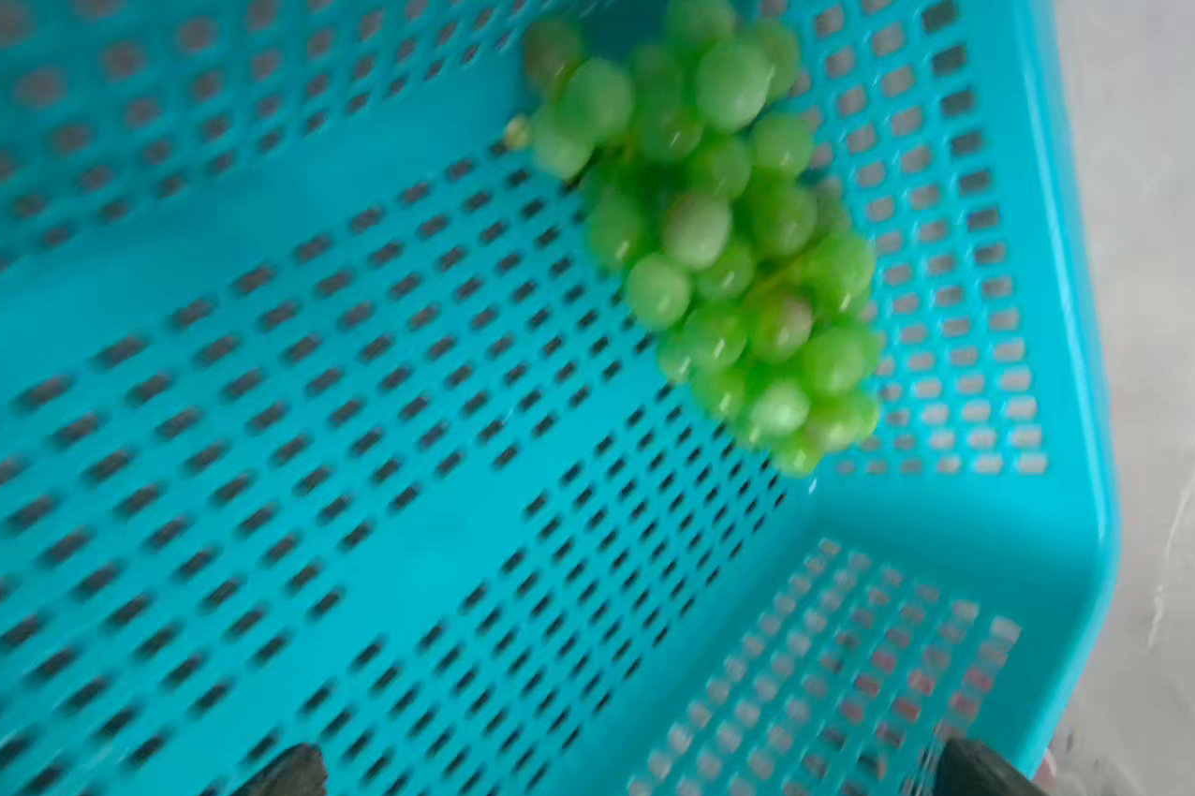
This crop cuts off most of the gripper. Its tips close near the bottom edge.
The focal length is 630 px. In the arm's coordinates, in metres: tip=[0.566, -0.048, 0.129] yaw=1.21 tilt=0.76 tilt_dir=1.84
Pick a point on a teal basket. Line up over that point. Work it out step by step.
Teal basket: at (221, 450)
Where the gripper would land: (414, 611)
Offset right in the picture ≈ -0.044 m
Offset up in the picture ≈ 0.045 m
Picture right, in the arm's axes = (cos(yaw), sin(yaw)) = (cos(1.21), sin(1.21)) = (0.353, 0.936)
Picture up, in the arm's axes = (-sin(yaw), cos(yaw)) = (-0.936, 0.353)
Move = offset right × picture right + offset up × picture up = -0.044 × (0.353, 0.936) + 0.045 × (-0.936, 0.353) = (-0.058, -0.025) m
Goal = tip + move = (0.566, -0.048) + (-0.058, -0.025) = (0.508, -0.073) m
Length of the move = √((-0.058)² + (-0.025)²) = 0.063 m
Lined up already (within 0.02 m)? 0.063 ≥ 0.02, so no
